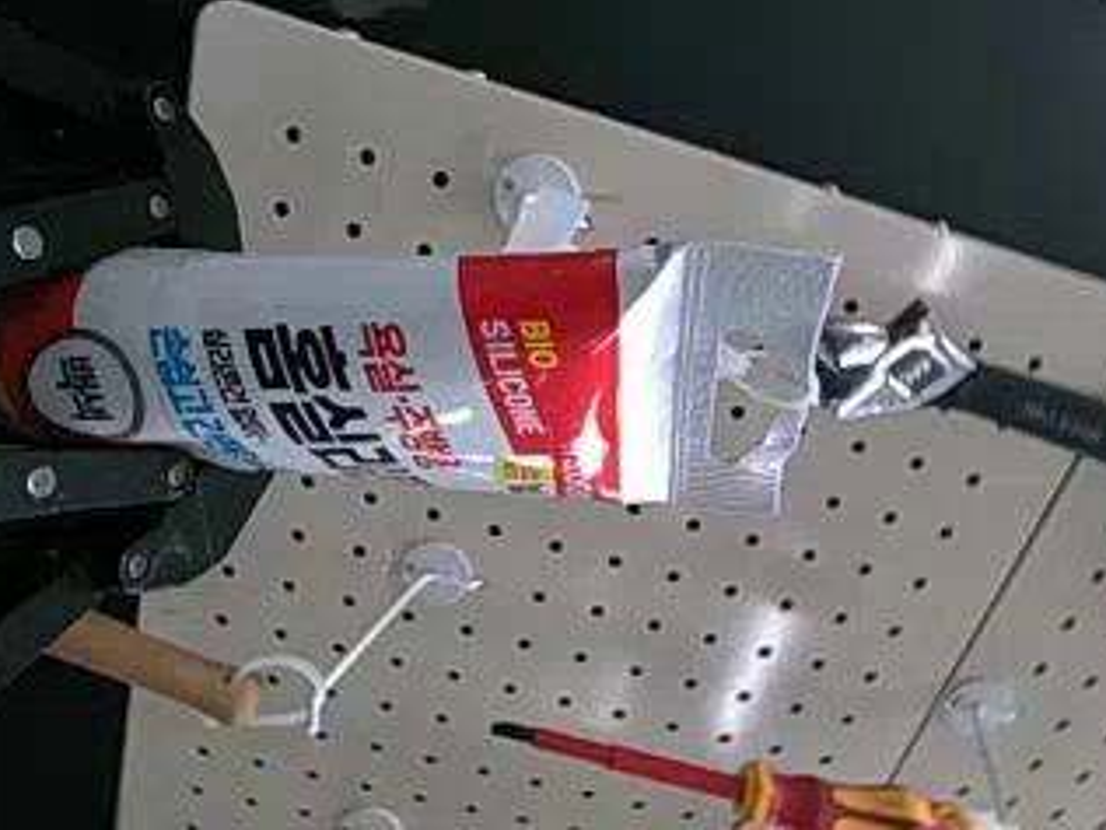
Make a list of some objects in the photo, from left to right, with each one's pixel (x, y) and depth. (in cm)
wooden handle: [103, 646], 26.6 cm
white pegboard hook: [439, 572], 35.3 cm
white pegboard hook: [974, 709], 38.6 cm

